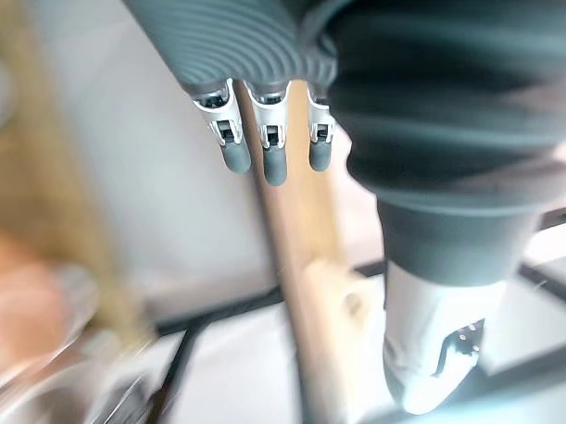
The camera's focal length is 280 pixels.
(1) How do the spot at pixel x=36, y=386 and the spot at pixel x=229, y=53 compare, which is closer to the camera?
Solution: the spot at pixel x=229, y=53
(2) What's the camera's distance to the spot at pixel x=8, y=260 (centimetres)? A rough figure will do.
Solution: 35 centimetres
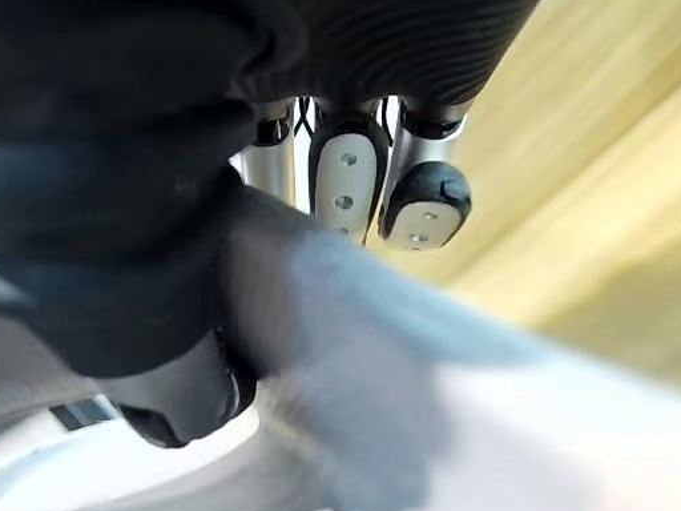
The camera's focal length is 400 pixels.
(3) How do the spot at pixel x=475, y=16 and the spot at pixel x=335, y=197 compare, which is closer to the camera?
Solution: the spot at pixel x=475, y=16
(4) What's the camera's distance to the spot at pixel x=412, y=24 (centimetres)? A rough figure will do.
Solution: 6 centimetres
